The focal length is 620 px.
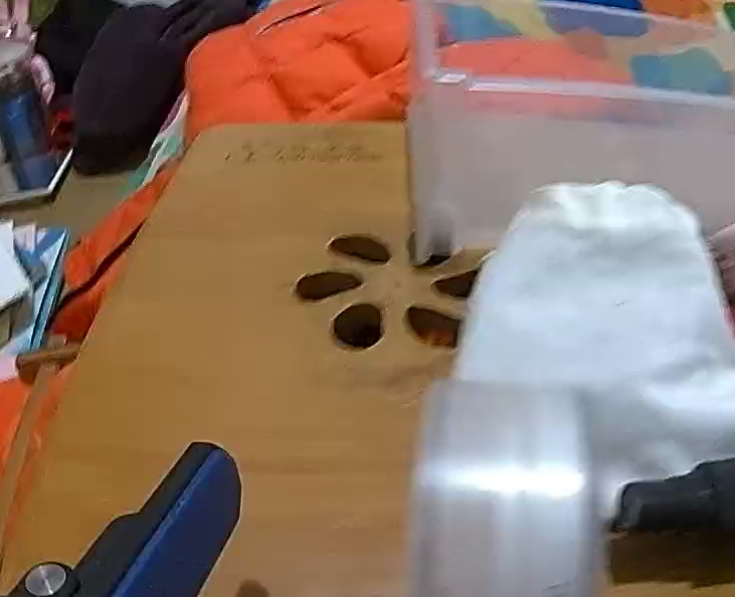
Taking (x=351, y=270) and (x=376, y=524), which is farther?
(x=351, y=270)

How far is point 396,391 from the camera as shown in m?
0.192

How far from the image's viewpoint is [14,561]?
0.146 meters

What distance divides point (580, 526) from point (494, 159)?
15.5cm

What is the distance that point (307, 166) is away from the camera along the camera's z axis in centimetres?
31.0

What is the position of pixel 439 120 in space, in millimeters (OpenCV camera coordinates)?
(24, -61, 206)

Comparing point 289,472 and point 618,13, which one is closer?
point 289,472

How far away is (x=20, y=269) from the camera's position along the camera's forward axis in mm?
618

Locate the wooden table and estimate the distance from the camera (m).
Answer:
(257, 427), 0.183 m

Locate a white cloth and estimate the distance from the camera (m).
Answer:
[599,317], 0.163 m

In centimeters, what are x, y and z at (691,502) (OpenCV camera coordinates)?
(7.4, 5.0, 12.6)

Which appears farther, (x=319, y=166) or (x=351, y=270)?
(x=319, y=166)

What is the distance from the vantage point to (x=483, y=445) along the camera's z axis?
0.326 ft

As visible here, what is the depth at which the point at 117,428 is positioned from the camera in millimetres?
183

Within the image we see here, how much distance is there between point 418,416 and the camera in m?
0.184

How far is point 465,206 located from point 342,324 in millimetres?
64

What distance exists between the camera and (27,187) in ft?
2.862

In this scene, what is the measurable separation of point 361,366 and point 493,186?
0.083 m

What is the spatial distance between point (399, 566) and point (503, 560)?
65mm
